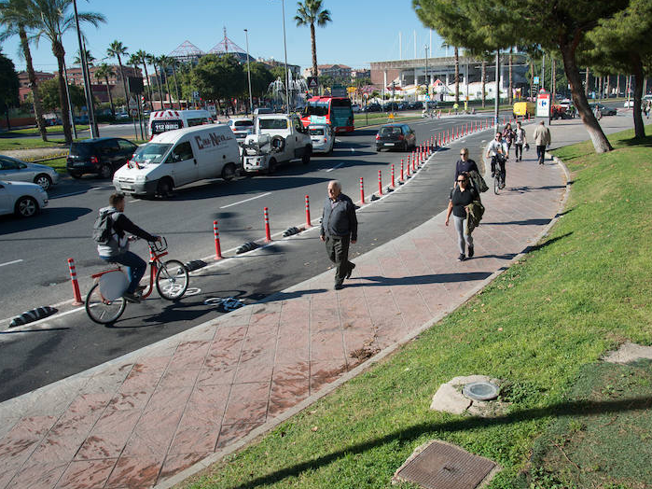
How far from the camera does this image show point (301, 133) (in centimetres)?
2772

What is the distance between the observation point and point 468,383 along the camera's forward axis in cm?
531

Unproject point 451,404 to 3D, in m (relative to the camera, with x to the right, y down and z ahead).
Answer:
(1.14, 1.44, 5.01)

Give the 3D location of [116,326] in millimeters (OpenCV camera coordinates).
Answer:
(-3192, 1246, 8779)

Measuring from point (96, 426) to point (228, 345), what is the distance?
2.09 m

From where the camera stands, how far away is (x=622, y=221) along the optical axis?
34.0 feet

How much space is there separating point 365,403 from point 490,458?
5.43 ft

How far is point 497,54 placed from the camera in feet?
91.6

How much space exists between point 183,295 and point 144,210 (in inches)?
352

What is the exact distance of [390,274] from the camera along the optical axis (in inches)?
402

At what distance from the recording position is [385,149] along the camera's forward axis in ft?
106

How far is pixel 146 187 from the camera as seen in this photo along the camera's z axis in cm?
1900

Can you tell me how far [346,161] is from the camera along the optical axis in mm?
28542

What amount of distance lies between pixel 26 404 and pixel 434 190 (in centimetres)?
1519

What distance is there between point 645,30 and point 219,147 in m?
15.5

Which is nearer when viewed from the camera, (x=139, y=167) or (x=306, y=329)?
(x=306, y=329)

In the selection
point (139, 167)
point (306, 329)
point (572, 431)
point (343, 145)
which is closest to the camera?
point (572, 431)

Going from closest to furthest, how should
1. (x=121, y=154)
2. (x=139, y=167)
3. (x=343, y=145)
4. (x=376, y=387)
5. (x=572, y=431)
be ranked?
(x=572, y=431), (x=376, y=387), (x=139, y=167), (x=121, y=154), (x=343, y=145)

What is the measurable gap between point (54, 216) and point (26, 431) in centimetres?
1288

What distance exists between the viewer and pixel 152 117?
35.4 m

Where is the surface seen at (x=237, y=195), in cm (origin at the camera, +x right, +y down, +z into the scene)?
(-310, -172, 2003)

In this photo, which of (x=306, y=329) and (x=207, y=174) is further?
(x=207, y=174)

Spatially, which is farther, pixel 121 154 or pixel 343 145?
pixel 343 145
